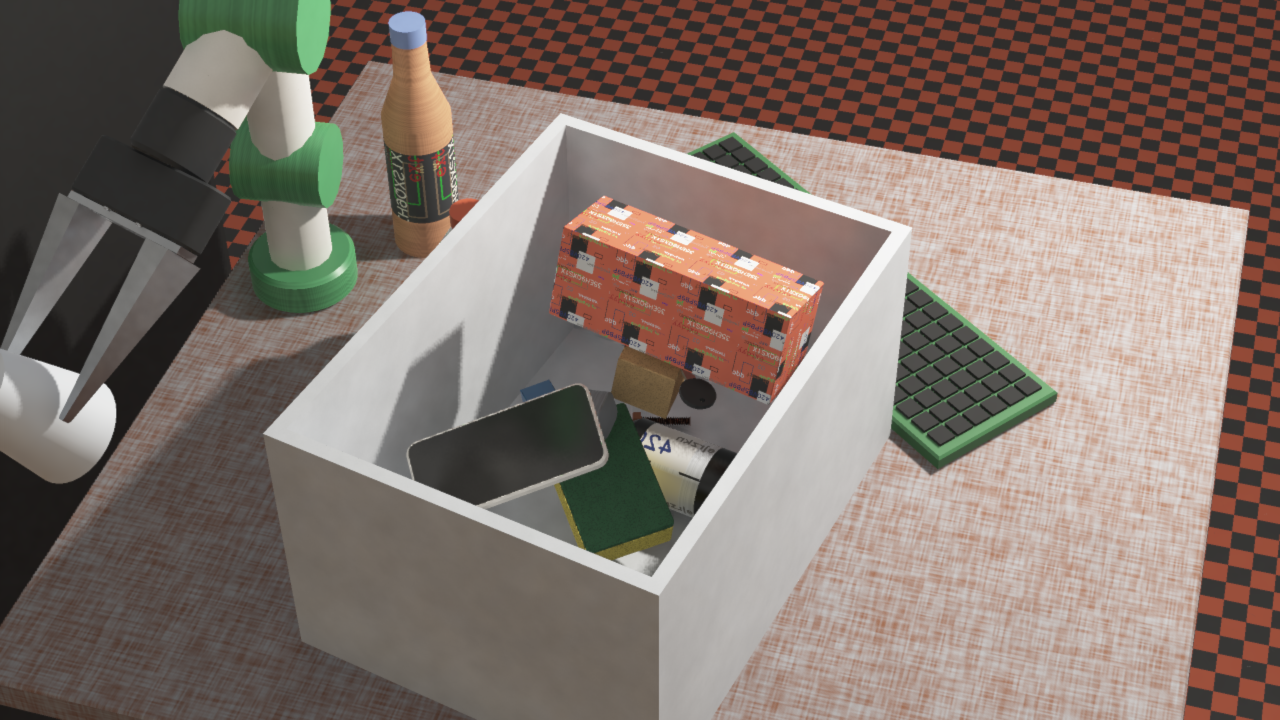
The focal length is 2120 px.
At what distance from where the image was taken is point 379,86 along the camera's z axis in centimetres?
206.7

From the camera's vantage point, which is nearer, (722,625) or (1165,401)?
(722,625)

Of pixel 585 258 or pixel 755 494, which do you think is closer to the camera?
pixel 755 494

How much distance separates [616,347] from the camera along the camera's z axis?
1.791 meters

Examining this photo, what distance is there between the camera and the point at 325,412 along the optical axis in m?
1.461

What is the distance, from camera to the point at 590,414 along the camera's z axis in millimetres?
1523

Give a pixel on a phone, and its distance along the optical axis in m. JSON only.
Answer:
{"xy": [513, 449], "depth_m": 1.525}

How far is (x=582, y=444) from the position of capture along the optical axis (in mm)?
1514

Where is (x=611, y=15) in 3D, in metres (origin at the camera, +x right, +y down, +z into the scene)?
(-0.048, -0.578, 3.551)

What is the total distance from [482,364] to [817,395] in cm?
30.9

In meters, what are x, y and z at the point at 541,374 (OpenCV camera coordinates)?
(-0.082, 0.012, 1.768)

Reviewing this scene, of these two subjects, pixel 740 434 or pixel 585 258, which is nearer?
pixel 585 258

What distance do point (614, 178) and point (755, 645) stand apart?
1.266 ft

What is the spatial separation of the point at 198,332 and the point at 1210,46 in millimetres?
2175

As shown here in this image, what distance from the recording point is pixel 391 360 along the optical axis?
5.001ft

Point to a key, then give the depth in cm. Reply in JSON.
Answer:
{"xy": [696, 391], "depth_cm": 153.0}

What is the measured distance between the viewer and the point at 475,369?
1.658 metres

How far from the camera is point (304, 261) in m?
1.810

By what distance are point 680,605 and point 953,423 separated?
426mm
